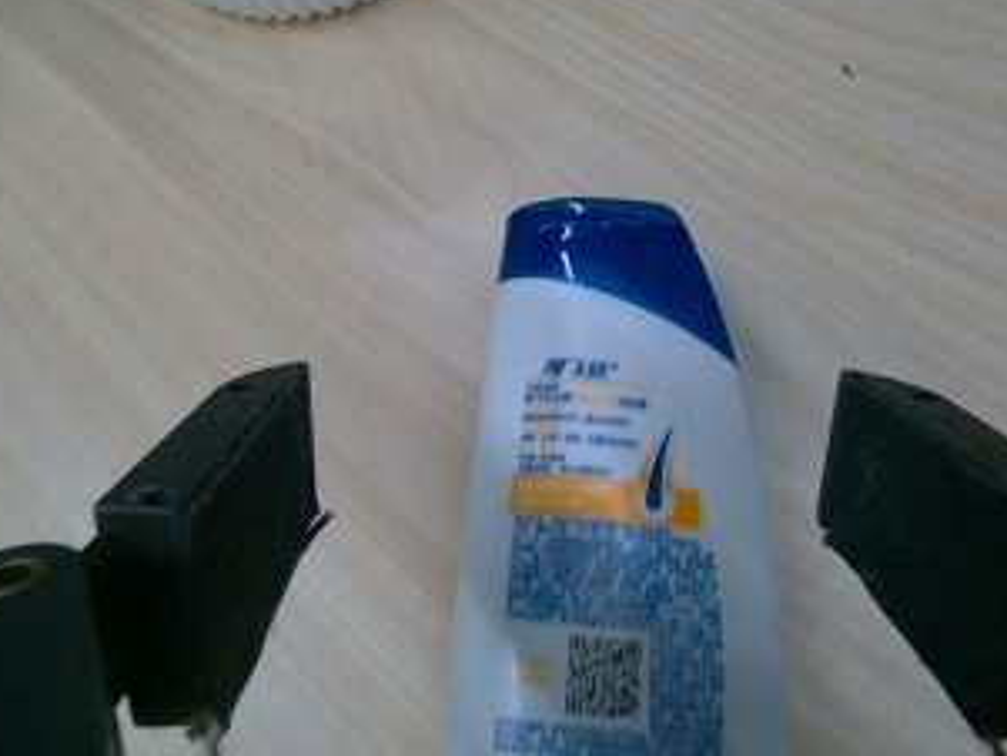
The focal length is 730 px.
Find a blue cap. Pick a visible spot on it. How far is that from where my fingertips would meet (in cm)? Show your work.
Where the fingertips would meet: pixel (554, 410), depth ≈ 11.2 cm
Blue cap: pixel (603, 245), depth ≈ 15.3 cm
Forward = object depth - fingertip depth = 15.3 - 11.2 = 4.1 cm
Right of the fingertips ≈ 1.4 cm
Down from the fingertips ≈ -3.2 cm
Straight-line distance = √(forward² + right² + down²) = √(4.1² + 1.4² + (-3.2)²) = 5.4 cm
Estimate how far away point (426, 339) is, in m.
0.189
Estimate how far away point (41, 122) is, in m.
0.237
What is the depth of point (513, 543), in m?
0.130
